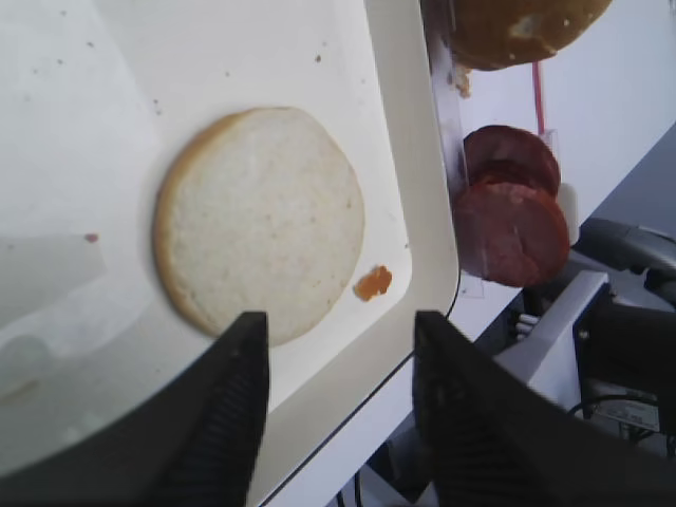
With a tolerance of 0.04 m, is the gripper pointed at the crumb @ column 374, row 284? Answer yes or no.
No

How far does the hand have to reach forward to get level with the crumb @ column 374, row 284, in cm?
12.7 cm

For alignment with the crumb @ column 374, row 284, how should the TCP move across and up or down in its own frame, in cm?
1.8 cm right, 5.0 cm down

